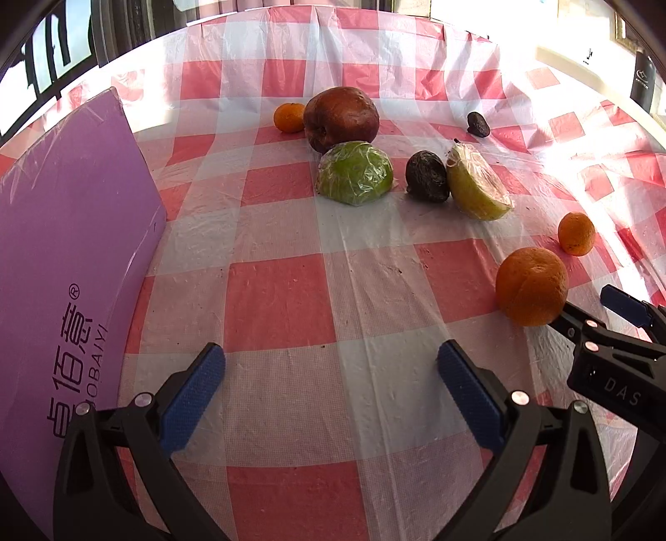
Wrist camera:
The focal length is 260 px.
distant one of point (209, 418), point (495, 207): Point (495, 207)
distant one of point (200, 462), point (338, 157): Point (338, 157)
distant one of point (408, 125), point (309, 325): Point (408, 125)
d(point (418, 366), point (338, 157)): 5.7 inches
